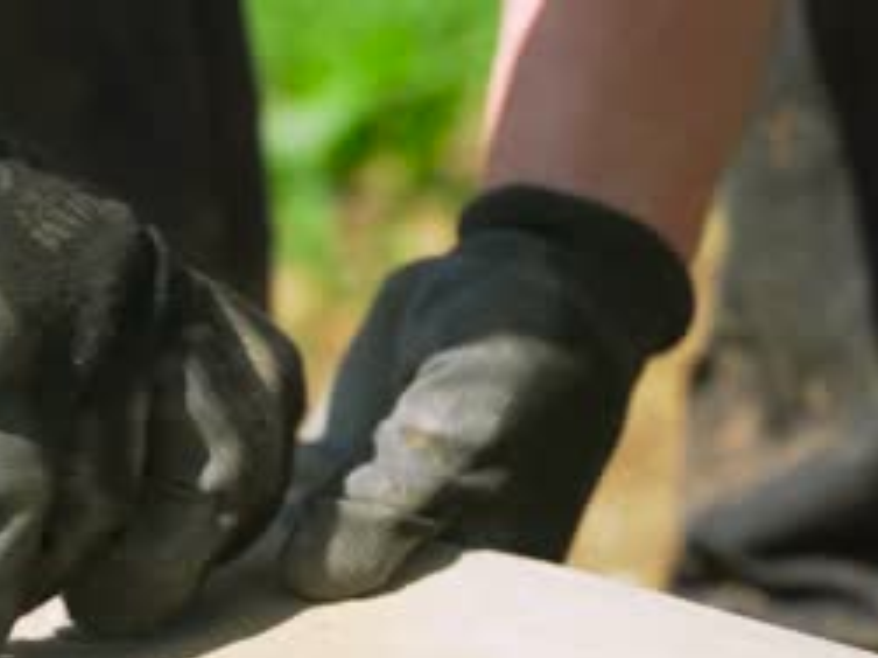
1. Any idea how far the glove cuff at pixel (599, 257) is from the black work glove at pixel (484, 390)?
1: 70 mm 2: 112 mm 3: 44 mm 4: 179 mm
1
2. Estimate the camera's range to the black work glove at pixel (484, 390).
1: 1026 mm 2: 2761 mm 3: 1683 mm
1
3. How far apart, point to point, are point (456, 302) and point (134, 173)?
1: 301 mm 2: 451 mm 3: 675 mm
1
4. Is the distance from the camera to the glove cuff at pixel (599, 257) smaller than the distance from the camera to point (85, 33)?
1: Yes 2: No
1
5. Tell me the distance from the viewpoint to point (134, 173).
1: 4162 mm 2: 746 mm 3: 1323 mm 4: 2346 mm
3
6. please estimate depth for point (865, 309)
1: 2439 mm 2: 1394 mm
2
